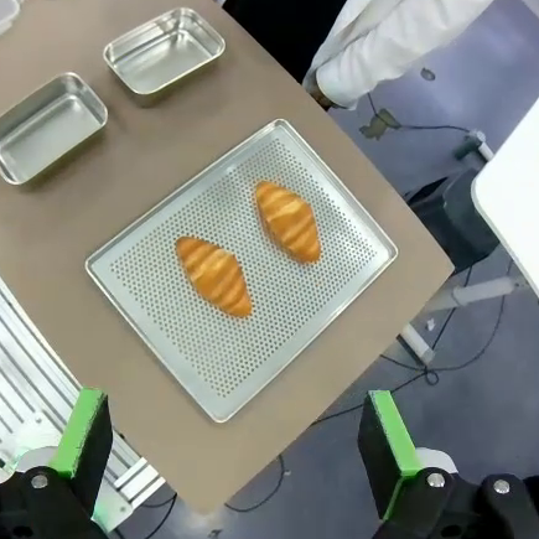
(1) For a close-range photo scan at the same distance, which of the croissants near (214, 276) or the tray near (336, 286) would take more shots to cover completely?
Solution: the tray
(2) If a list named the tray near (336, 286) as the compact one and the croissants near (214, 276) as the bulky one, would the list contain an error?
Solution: yes
